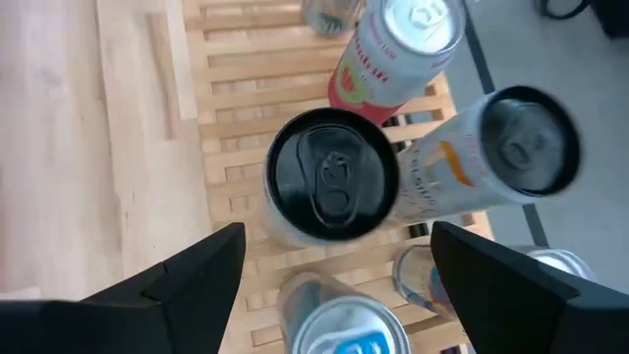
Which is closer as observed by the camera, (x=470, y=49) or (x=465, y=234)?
(x=465, y=234)

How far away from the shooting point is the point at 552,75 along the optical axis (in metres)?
1.674

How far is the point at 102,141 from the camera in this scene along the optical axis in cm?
41.9

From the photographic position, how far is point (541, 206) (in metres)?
1.497

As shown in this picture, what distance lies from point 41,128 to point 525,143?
524mm

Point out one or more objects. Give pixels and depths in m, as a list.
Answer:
- black-topped can (333,187): 0.123 m
- blue-topped can (339,329): 0.135 m
- red-and-white can (402,42): 0.187 m

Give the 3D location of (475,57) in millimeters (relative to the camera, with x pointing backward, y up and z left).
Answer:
(-1607, 621, -836)

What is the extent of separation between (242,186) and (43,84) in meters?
0.361

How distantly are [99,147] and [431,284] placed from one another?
42.9 cm

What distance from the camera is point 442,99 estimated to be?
0.327m

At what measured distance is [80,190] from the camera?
0.401 metres

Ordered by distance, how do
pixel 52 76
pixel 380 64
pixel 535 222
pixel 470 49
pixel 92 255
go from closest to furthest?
1. pixel 380 64
2. pixel 92 255
3. pixel 52 76
4. pixel 535 222
5. pixel 470 49

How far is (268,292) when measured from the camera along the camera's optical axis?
0.257m

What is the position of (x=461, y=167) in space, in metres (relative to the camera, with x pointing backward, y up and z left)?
(-0.154, 0.006, -0.073)

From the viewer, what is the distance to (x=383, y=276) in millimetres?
275

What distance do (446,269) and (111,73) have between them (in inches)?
19.74

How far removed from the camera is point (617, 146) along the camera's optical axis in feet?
5.431

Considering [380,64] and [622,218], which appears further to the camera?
[622,218]
